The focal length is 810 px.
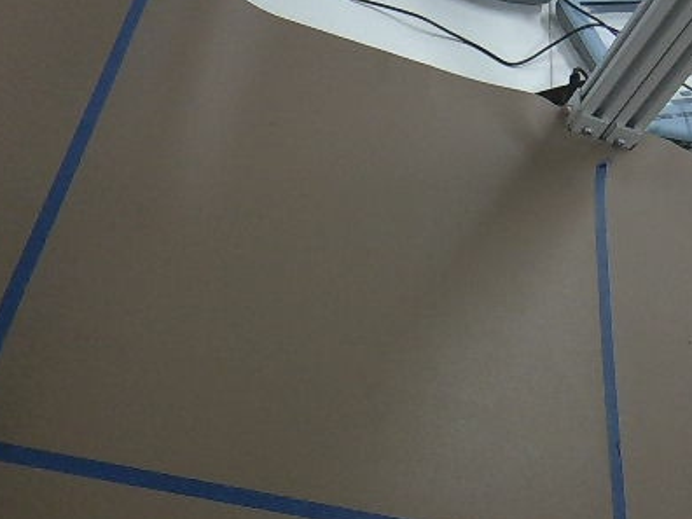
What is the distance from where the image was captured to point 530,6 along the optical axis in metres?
0.962

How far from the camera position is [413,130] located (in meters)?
0.655

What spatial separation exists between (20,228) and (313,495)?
24.3 centimetres

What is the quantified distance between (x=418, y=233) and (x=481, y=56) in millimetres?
370

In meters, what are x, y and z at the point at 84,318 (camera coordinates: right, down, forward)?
(-0.154, 0.036, 0.498)

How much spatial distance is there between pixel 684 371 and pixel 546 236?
147mm

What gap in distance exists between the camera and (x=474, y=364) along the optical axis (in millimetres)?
550

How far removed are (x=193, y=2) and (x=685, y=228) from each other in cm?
44.7

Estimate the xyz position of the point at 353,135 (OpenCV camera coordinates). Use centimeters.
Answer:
(0.7, -9.6, 63.5)

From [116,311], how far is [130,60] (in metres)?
0.209

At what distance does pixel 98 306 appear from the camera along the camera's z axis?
505 millimetres

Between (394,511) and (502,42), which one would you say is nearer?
(394,511)

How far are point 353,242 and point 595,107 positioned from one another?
253 mm

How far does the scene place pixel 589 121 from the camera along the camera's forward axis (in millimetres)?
686

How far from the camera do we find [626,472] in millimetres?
534

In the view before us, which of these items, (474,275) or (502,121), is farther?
(502,121)

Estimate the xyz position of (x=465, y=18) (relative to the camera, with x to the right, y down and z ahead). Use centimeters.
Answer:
(13.5, -27.1, 91.9)

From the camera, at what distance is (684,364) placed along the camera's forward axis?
0.597 metres

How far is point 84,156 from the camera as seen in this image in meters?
0.561

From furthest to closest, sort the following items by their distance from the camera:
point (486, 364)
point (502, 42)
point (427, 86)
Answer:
point (502, 42) → point (427, 86) → point (486, 364)

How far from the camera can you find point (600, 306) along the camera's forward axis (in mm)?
606

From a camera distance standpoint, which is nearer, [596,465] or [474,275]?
[596,465]

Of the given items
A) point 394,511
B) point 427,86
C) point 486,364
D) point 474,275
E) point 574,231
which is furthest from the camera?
point 427,86
